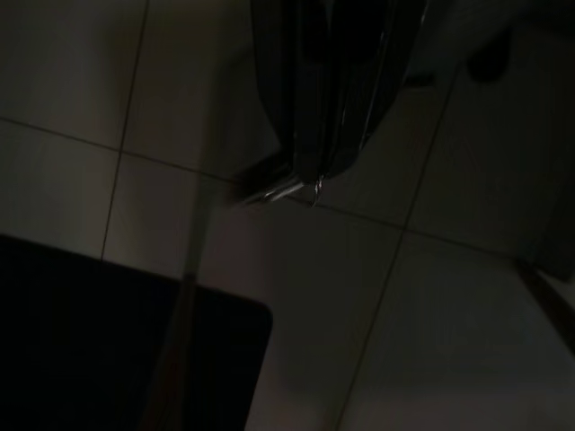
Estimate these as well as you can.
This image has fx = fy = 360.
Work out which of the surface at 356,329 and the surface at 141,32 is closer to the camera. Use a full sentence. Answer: In the depth comparison of the surface at 356,329 and the surface at 141,32, the closer one is the surface at 141,32.
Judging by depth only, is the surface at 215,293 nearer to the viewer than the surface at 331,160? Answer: nope
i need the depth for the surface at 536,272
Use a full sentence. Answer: In this image, the depth of the surface at 536,272 is roughly 0.754 metres.
